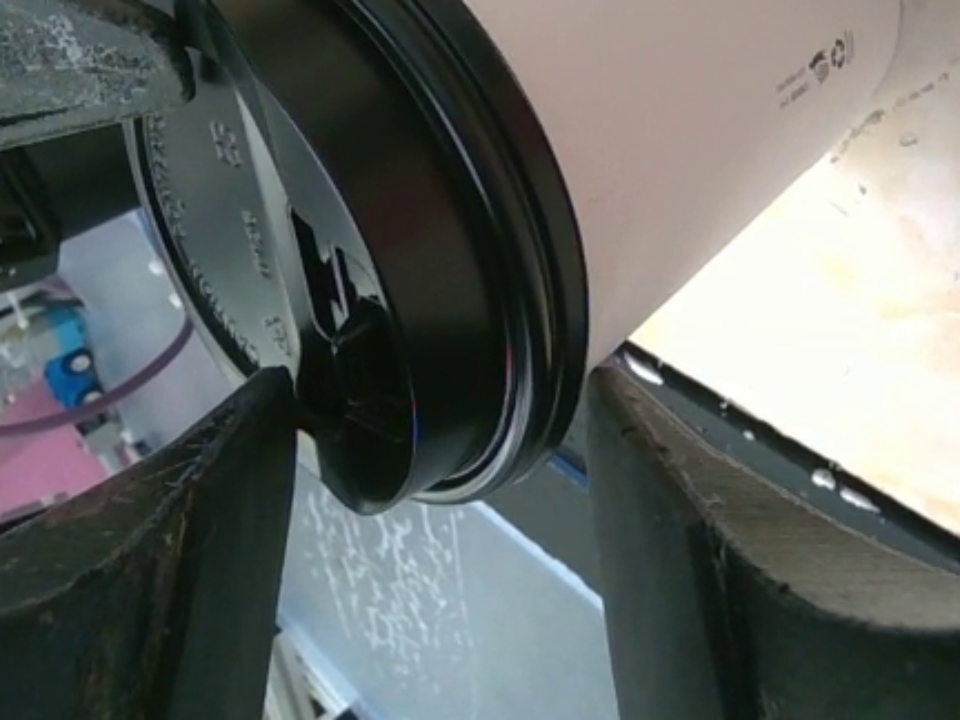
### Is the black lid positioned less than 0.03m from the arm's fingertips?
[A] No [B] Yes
[A]

